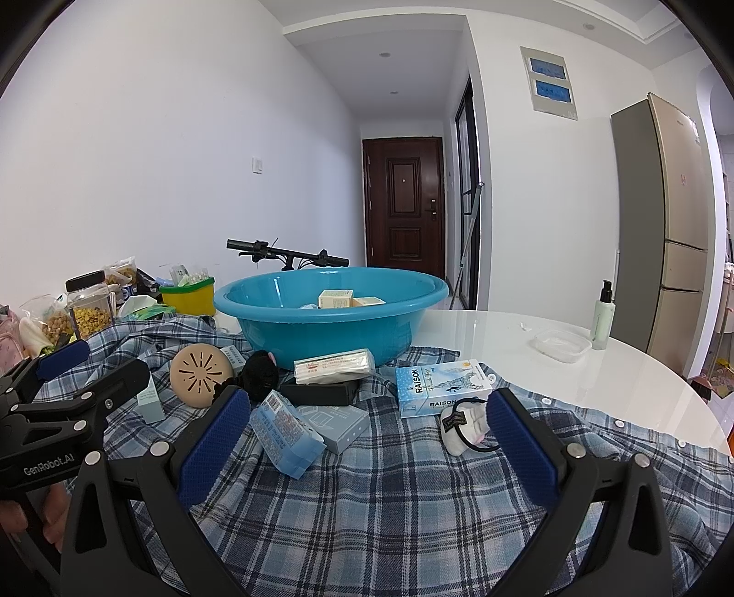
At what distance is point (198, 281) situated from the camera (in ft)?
1.802

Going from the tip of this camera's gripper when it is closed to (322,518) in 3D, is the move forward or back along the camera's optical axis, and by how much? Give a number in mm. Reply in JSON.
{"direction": "forward", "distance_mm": 27}

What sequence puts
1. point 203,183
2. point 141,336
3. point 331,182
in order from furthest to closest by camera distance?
point 331,182 > point 203,183 > point 141,336

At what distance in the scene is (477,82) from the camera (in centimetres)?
123.5

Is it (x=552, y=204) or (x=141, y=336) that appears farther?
(x=552, y=204)

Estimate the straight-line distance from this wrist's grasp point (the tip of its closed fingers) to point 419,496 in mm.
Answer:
110

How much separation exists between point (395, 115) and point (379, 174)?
0.955 metres

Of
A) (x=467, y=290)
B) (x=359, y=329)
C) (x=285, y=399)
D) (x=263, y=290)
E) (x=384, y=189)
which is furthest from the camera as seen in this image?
(x=384, y=189)

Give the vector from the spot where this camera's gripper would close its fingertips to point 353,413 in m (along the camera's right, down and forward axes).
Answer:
(-0.012, 0.061, 0.117)

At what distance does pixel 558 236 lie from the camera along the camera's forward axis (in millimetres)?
1344

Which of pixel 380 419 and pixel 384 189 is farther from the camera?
pixel 384 189

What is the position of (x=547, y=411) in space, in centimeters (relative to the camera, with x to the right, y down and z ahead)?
(15.7, 9.0, 19.5)

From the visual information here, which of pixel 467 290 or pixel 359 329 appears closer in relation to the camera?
pixel 359 329

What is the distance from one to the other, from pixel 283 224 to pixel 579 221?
1.860 meters

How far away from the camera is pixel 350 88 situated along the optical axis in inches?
95.02

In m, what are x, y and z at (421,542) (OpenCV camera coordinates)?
(0.036, 0.151, 0.132)

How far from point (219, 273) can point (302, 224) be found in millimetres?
989

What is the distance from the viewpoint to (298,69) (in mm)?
1540

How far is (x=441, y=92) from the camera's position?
8.031 ft

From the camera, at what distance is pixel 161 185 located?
0.733 m

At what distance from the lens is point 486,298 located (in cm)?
162.9

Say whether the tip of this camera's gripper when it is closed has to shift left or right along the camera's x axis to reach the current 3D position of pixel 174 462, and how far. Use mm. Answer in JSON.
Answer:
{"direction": "left", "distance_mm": 53}

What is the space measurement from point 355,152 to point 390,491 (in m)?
3.950

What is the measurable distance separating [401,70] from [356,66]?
17.63 inches

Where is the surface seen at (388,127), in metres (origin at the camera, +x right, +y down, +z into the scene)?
(0.345, -2.692, 3.613)

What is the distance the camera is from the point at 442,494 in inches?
6.57

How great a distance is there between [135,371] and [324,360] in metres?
0.175
